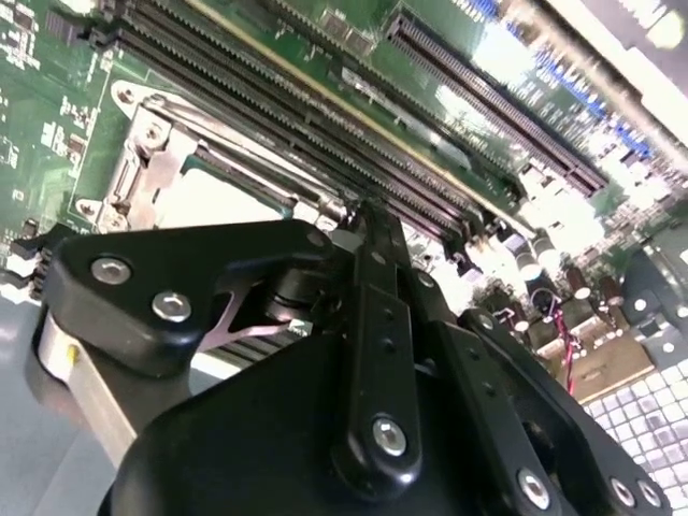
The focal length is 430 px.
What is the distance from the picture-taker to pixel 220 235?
9.5 centimetres

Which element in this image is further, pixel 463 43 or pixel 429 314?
pixel 463 43

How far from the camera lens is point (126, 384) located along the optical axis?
68 millimetres

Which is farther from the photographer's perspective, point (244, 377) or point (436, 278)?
point (436, 278)

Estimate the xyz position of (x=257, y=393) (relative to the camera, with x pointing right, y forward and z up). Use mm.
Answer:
(-13, 67, -22)

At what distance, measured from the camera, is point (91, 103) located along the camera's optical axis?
144mm

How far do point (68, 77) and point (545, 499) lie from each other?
0.562 feet

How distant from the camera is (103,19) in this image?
0.12m

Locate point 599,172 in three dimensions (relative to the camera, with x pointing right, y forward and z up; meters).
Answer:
(0.086, 0.142, 0.028)

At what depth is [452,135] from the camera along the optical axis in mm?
145

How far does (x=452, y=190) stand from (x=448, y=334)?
7.4cm

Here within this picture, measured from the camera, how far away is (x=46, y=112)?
147mm

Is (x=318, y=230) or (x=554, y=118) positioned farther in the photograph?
(x=554, y=118)

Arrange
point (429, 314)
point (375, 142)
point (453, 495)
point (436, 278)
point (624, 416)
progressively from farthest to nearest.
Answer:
point (624, 416) > point (436, 278) > point (375, 142) > point (429, 314) > point (453, 495)

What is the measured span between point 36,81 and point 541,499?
17.9 cm

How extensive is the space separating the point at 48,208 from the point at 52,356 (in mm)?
127

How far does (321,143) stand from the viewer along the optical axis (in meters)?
0.15

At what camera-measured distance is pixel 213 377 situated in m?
0.24

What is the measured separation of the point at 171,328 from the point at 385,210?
9.7 centimetres

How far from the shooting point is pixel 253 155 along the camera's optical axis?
0.496 ft

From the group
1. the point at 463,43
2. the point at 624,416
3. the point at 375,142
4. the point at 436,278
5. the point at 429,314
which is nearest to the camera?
the point at 429,314

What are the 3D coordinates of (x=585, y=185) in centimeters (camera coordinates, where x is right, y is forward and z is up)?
(8.2, 14.3, 2.3)

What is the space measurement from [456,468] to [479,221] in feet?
0.36
